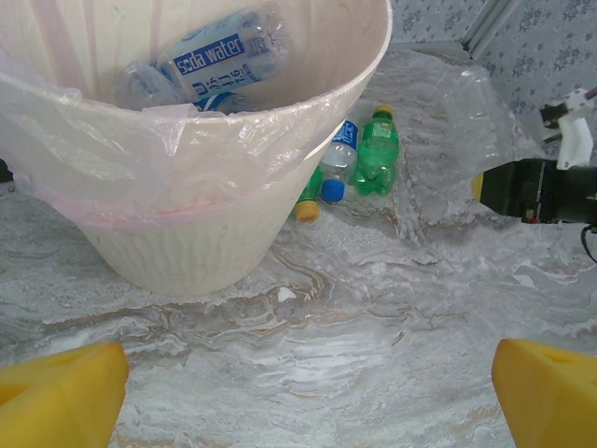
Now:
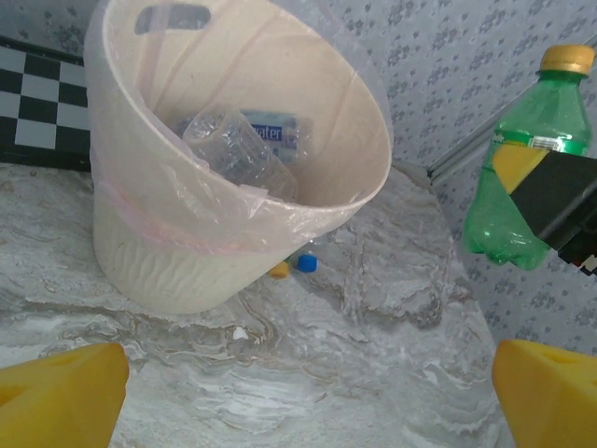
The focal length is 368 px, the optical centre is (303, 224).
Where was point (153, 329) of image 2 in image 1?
[187, 317]
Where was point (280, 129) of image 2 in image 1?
[236, 37]
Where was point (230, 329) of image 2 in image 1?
[273, 293]
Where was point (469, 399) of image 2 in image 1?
[579, 294]
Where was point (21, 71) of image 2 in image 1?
out of view
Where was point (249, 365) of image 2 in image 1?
[305, 325]
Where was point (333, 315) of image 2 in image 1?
[389, 244]
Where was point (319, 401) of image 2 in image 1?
[397, 343]
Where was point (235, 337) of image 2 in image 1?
[281, 299]
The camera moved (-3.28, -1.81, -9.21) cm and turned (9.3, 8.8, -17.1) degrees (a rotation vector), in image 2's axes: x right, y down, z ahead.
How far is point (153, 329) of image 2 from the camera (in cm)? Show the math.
Same point in image 1: (187, 317)
Lens distortion: small
Without the rotation = (187, 317) rotated by (-9.3, -8.8, 17.1) degrees = (79, 339)
Disparity in x = 79 - 153 = -74 px
Pixels from centre = 79 - 303 = -224 px
Depth = (focal length * move right - pixels from centre * move ahead) / disparity = (368 * (-3.28) - (-224) * (-9.21)) / (-74) = (-1207.04 - 2063.04) / (-74) = -3270.08 / (-74) = 44.2 cm
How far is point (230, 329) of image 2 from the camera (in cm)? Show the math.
Same point in image 1: (273, 293)
Lens distortion: small
Without the rotation = (273, 293) rotated by (-9.3, -8.8, 17.1) degrees = (183, 338)
Disparity in x = 183 - 230 = -47 px
Pixels from centre = 183 - 303 = -120 px
Depth = (focal length * move right - pixels from centre * move ahead) / disparity = (368 * (-3.28) - (-120) * (-9.21)) / (-47) = (-1207.04 - 1105.2) / (-47) = -2312.24 / (-47) = 49.2 cm
